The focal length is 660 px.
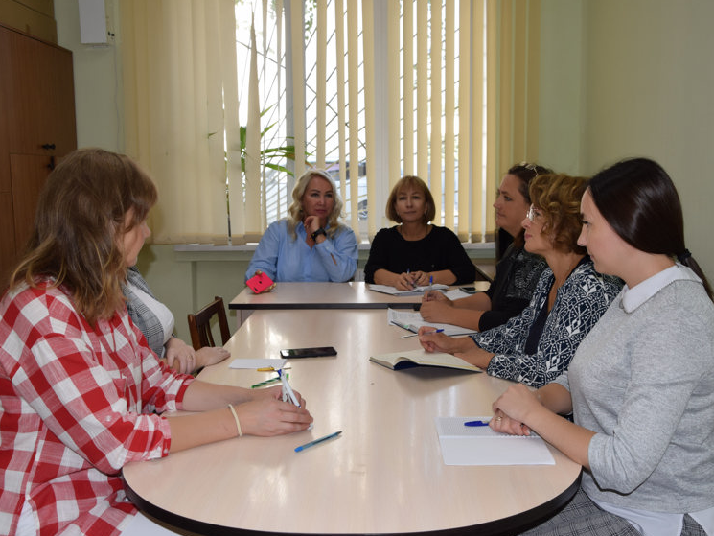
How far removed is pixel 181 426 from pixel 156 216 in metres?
3.47

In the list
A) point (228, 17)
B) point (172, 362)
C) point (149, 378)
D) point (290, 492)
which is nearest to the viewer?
point (290, 492)

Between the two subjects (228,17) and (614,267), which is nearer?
(614,267)

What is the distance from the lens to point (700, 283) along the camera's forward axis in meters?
1.35

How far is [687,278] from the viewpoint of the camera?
4.40 ft

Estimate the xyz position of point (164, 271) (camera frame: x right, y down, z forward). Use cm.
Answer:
(-142, 3, 491)

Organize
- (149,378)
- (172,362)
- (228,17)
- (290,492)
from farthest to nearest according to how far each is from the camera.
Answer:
(228,17) → (172,362) → (149,378) → (290,492)

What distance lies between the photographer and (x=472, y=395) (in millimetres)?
1763

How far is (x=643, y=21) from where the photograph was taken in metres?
3.34

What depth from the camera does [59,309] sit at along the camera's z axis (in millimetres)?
1298

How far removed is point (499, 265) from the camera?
2.97 meters

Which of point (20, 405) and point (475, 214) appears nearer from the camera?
point (20, 405)

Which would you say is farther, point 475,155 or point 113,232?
point 475,155

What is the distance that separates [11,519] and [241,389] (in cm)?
60

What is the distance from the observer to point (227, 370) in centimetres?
203

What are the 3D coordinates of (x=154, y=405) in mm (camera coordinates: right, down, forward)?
(-527, 358, 1737)

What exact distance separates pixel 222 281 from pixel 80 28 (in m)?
2.01

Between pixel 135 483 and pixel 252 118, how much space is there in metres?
3.60

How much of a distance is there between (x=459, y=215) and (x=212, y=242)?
1762 millimetres

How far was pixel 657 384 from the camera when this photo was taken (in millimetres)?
1231

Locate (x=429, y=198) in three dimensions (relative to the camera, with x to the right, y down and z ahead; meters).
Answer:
(0.45, -0.42, 4.02)

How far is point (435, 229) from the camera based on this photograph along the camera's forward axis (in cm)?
408

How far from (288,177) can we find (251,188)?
276mm
